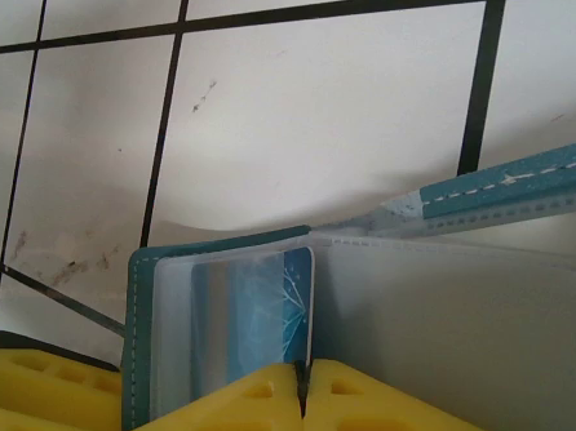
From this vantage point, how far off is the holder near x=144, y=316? around 0.137 m
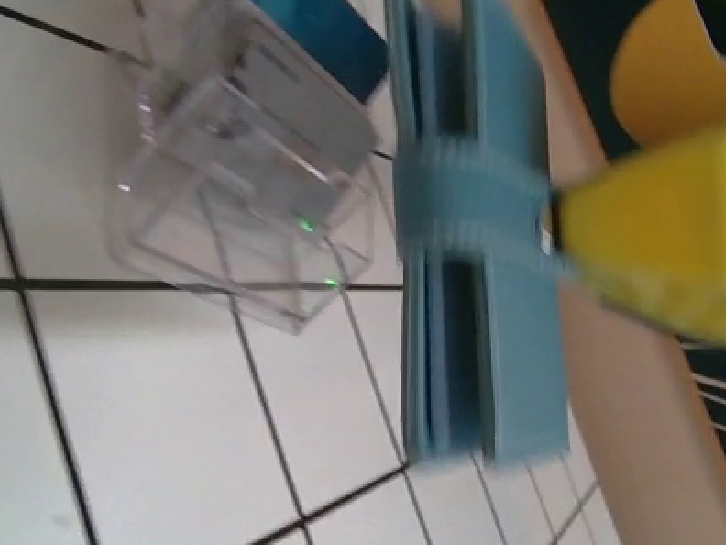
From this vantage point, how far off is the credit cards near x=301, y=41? around 0.294 m
